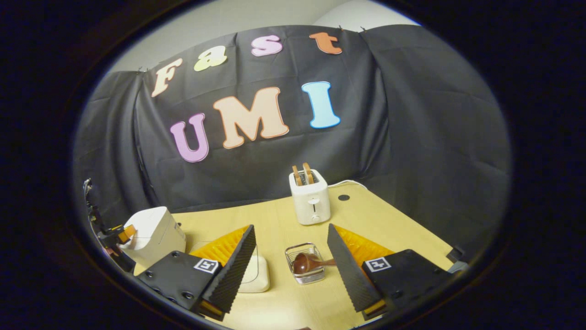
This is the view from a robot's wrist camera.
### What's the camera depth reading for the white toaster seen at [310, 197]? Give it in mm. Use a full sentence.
The estimated depth of the white toaster seen at [310, 197] from the camera is 442 mm.

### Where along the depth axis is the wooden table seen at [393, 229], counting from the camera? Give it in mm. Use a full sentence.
From the viewpoint of this photo, the wooden table seen at [393, 229] is 353 mm away.

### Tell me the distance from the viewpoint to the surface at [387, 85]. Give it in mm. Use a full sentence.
From where the picture was taken, the surface at [387, 85] is about 611 mm away.

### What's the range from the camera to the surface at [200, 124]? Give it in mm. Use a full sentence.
The surface at [200, 124] lies at roughly 630 mm from the camera.

